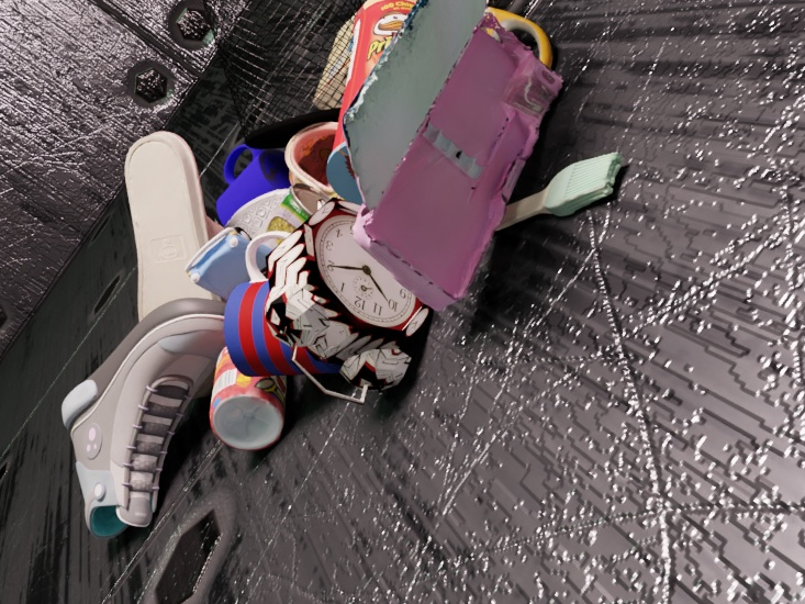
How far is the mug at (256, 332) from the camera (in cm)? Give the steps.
Edge pixels: (243, 282), (321, 374)
Physical span parallel to the image plane ~ 9.3 cm
Span in the image = sqrt((321 - 243)**2 + (374 - 282)**2) = 121 px
Focal length ~ 1010 px
Depth = focal length * physical span / span in the image = 1010 * 9.3 / 121 = 77.6 cm
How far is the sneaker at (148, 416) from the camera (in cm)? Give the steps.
Edge pixels: (195, 297), (96, 536)
Physical span parallel to the image plane ~ 24.3 cm
Span in the image = sqrt((195 - 96)**2 + (536 - 297)**2) = 259 px
Depth = focal length * physical span / span in the image = 1010 * 24.3 / 259 = 94.8 cm
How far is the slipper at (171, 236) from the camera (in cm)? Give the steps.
Edge pixels: (162, 130), (179, 300)
Physical span parallel to the image plane ~ 17.4 cm
Span in the image = sqrt((179 - 162)**2 + (300 - 130)**2) = 171 px
Depth = focal length * physical span / span in the image = 1010 * 17.4 / 171 = 102.8 cm
